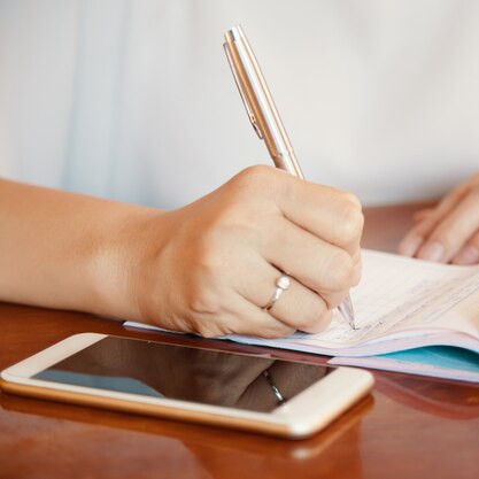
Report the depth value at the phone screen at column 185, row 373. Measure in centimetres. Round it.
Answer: 54 centimetres from the camera.
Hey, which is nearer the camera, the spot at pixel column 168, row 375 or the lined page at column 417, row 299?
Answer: It looks like the spot at pixel column 168, row 375 is nearer.
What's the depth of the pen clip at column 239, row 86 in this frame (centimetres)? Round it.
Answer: 60 centimetres.
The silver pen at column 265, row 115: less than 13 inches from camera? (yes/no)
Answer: No.
